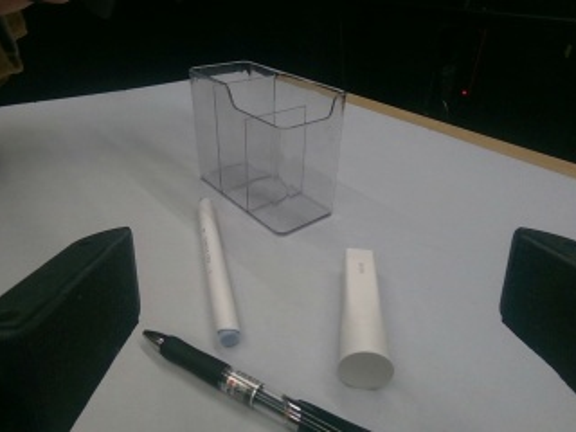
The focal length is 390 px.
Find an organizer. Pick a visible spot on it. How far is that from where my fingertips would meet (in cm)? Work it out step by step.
Where the fingertips would meet: pixel (308, 238), depth ≈ 11.2 cm
Organizer: pixel (242, 121), depth ≈ 28.3 cm
Ahead = object depth - fingertip depth = 28.3 - 11.2 = 17.1 cm
Right of the fingertips ≈ -3.4 cm
Down from the fingertips ≈ -7.5 cm
Distance = √(ahead² + right² + down²) = √(17.1² + (-3.4)² + (-7.5)²) = 19.0 cm
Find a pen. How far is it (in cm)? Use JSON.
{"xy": [249, 395], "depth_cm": 17.8}
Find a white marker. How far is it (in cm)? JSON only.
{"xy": [222, 301], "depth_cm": 22.4}
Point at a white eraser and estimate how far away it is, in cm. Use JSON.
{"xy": [366, 366], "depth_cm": 18.3}
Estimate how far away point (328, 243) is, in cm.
29.3
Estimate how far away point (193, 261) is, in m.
0.271
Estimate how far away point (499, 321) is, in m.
0.231
